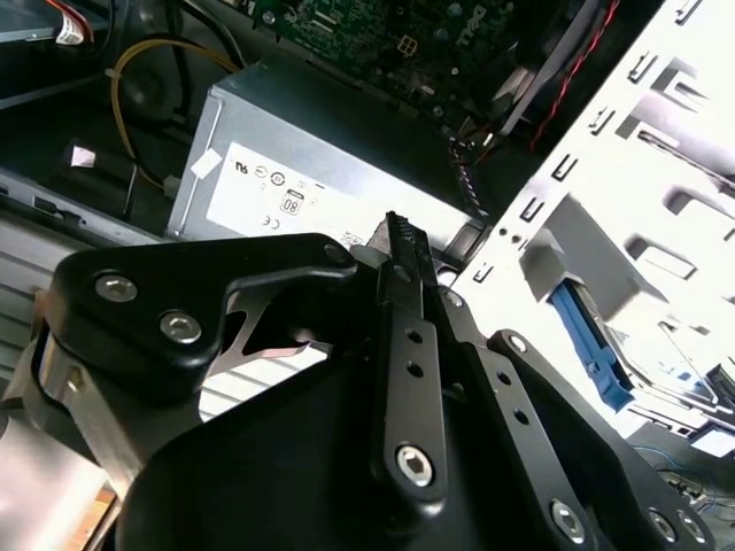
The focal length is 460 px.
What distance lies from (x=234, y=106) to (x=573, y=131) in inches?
5.52

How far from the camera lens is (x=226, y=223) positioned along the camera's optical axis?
0.732 ft

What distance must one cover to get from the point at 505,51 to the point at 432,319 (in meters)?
0.200

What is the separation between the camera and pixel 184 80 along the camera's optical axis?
330mm

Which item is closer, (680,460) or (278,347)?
(278,347)

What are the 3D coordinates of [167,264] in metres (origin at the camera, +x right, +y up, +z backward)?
(-0.037, 0.002, -0.085)

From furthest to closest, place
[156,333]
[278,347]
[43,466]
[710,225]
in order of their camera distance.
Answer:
[43,466] > [710,225] > [278,347] > [156,333]

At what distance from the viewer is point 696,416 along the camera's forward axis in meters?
0.285

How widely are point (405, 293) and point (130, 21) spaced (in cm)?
30.9

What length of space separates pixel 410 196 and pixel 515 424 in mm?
147

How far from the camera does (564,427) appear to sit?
95 mm

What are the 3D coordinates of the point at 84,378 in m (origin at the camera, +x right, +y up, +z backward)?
(-0.044, -0.017, -0.071)

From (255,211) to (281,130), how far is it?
0.140 feet

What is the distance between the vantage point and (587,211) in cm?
37.2

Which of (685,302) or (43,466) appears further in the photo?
(685,302)

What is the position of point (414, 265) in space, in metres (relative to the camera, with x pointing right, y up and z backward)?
(0.014, 0.002, -0.133)

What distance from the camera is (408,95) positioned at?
321 millimetres

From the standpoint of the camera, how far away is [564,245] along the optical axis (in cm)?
34.8

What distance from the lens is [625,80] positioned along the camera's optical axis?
0.554 ft

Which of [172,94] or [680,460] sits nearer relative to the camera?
[172,94]

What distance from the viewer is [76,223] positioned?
0.215m

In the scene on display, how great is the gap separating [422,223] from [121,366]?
0.167m

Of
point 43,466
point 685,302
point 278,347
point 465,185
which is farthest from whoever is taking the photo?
point 685,302
